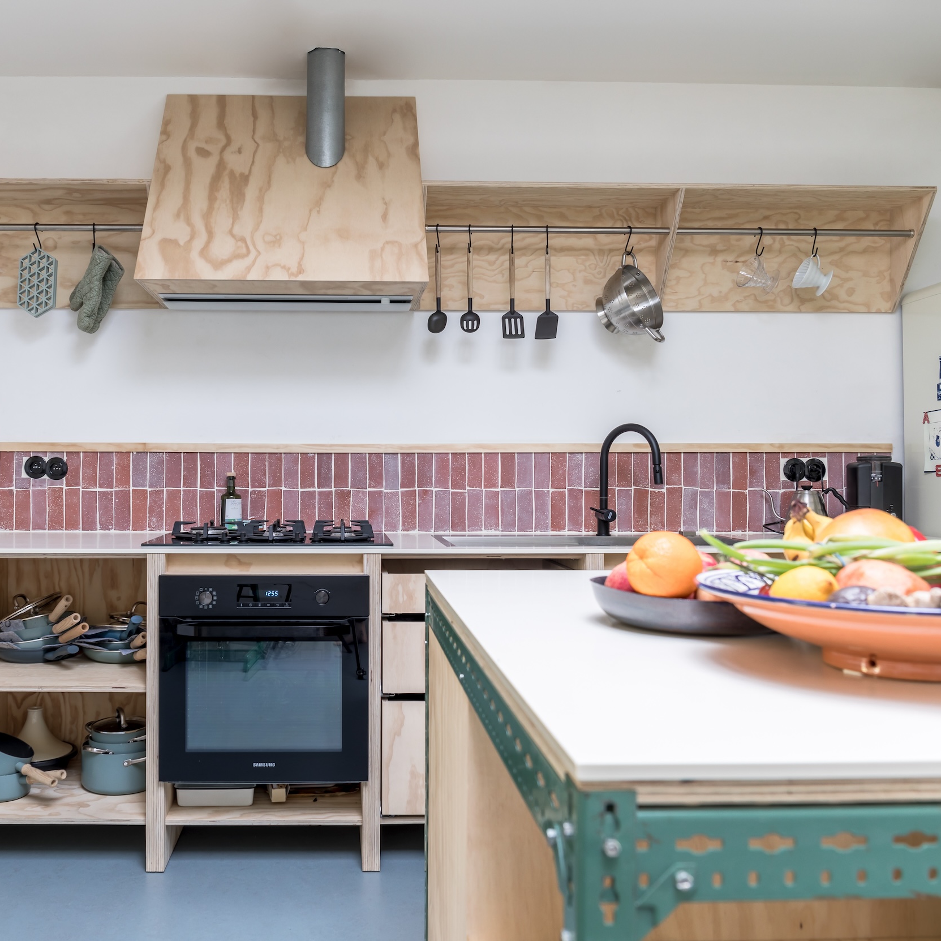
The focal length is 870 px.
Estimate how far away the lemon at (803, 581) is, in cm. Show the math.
Opposite edges: (773, 582), (837, 588)
True span across the view ≈ 6.2 cm
Apparent span = √((837 - 773)² + (588 - 582)²) = 64 px
Distance = focal length · true span / apparent span = 870 · 6.2 / 64 = 84.3 cm
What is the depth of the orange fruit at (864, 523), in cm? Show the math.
Opposite edges: (814, 538), (915, 538)
True span across the view ≈ 10.9 cm
Apparent span = 915 - 814 = 101 px
Distance = focal length · true span / apparent span = 870 · 10.9 / 101 = 93.9 cm
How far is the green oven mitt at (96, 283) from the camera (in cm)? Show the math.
Opposite edges: (112, 255), (78, 328)
True span across the view ≈ 27.2 cm
Apparent span = √((112 - 78)² + (328 - 255)²) = 81 px
Distance = focal length · true span / apparent span = 870 · 27.2 / 81 = 292.1 cm
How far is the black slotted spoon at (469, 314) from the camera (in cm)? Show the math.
Opposite edges: (470, 228), (469, 333)
True span across the view ≈ 36.3 cm
Apparent span = √((470 - 469)² + (333 - 228)²) = 105 px
Distance = focal length · true span / apparent span = 870 · 36.3 / 105 = 300.8 cm
